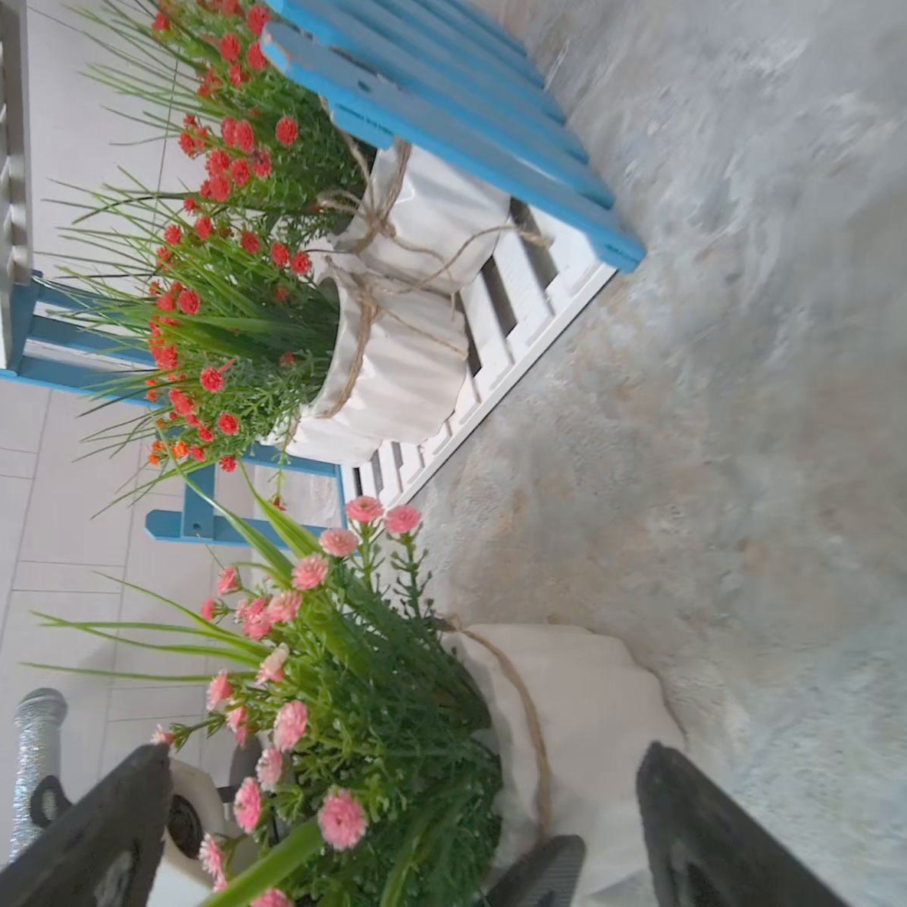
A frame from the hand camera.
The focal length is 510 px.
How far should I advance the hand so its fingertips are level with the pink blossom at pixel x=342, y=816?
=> The pink blossom at pixel x=342, y=816 is 0.011 m ahead.
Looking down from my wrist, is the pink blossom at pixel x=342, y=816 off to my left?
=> Yep
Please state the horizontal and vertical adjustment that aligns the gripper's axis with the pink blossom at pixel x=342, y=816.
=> Move the gripper 0.015 m to the left and 0.031 m down.
